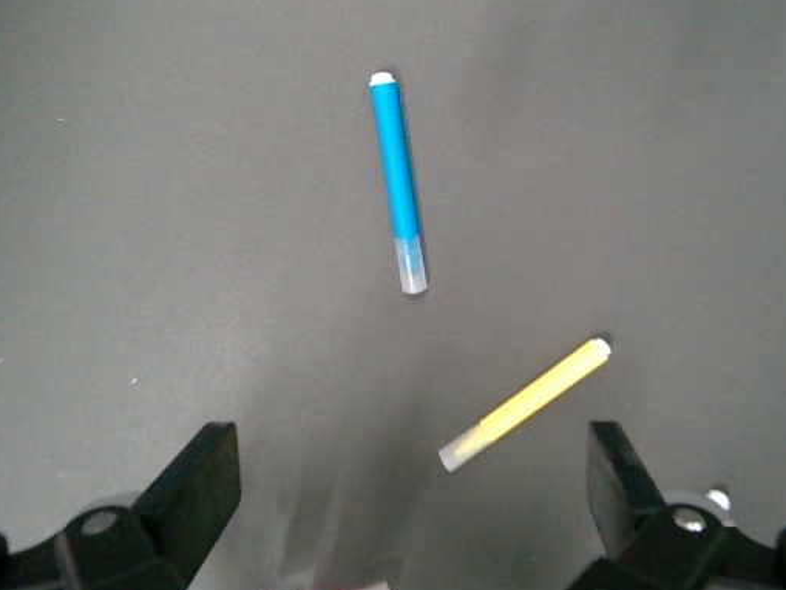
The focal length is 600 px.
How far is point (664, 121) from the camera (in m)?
0.37
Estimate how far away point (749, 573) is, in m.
0.10
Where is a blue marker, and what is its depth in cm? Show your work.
Location: (383, 90)
Endpoints: (381, 74), (417, 291)
Apparent size = √((417 - 381)² + (291 - 74)²) = 220 px
Actual size ≈ 13.3 cm
Distance = focal length · actual size / apparent size = 600 · 13.3 / 220 = 36.3 cm
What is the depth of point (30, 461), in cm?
38.4
